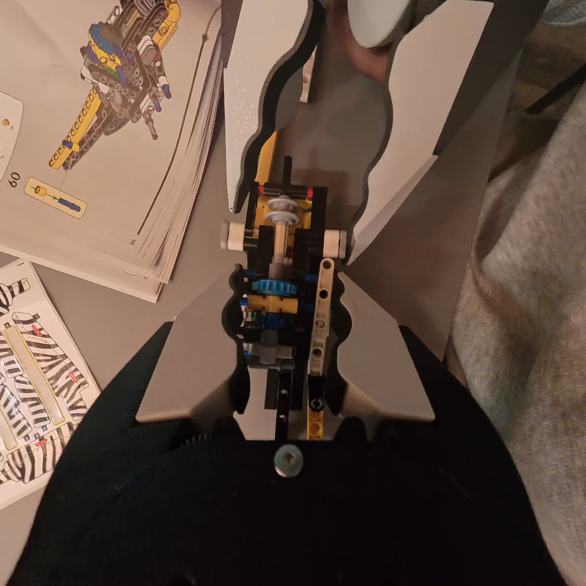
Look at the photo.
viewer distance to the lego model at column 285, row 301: 11.9 centimeters
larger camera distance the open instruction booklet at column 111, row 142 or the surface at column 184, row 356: the open instruction booklet at column 111, row 142
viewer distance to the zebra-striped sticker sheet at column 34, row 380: 16.9 centimeters
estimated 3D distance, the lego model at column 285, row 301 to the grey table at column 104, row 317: 13.7 centimeters
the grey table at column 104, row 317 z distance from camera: 17.0 centimeters
